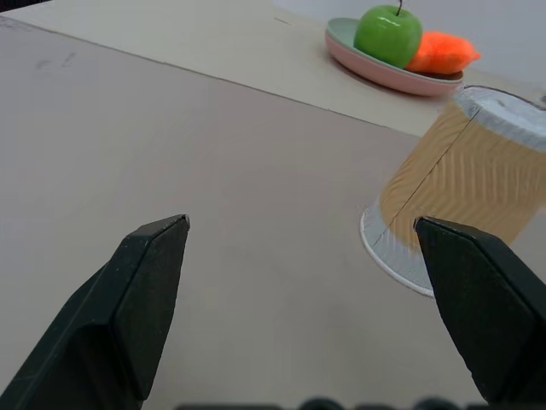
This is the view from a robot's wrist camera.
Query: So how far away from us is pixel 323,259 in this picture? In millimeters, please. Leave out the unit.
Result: 168
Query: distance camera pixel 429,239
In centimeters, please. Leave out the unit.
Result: 9.7
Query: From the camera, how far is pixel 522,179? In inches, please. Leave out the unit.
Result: 5.7
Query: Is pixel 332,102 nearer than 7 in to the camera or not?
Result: No
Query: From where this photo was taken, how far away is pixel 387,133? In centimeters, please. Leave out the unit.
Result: 30.2
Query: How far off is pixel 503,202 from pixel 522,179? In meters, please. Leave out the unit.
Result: 0.012
